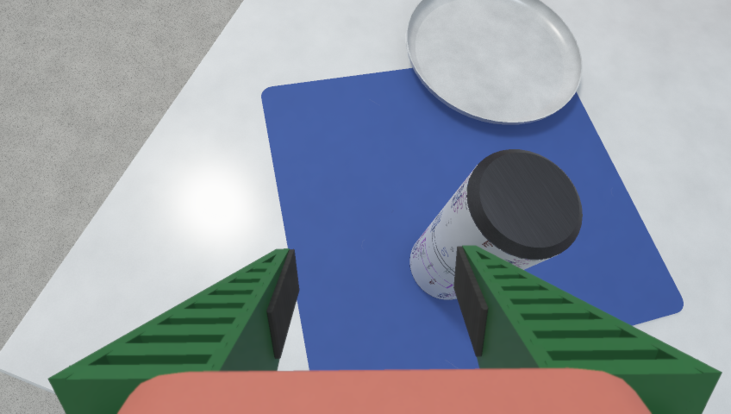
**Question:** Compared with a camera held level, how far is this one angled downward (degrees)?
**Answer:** 68°

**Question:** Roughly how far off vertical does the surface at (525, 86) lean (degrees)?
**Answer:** 90°

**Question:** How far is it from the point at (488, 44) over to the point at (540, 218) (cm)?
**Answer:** 26.9 centimetres

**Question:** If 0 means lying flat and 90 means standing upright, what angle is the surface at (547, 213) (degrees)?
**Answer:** 0°

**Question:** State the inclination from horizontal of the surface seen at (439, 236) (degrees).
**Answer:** 90°

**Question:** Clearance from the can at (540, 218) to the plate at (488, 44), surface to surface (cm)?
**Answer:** 10.4 centimetres

